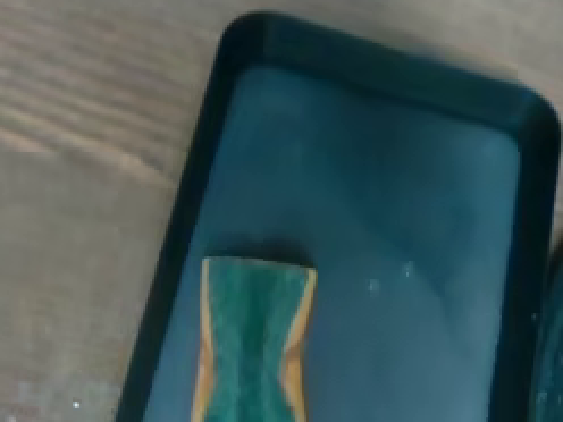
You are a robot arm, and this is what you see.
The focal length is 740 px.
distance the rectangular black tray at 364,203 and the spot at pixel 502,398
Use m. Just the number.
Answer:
0.130
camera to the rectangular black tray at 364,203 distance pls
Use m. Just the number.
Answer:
0.408
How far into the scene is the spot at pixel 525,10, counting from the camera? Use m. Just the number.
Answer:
0.460
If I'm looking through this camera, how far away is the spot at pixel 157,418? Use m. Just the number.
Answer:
0.364
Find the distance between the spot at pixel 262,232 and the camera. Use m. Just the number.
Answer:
0.398
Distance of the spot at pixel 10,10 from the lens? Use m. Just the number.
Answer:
0.426
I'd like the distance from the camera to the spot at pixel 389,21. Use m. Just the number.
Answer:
0.447
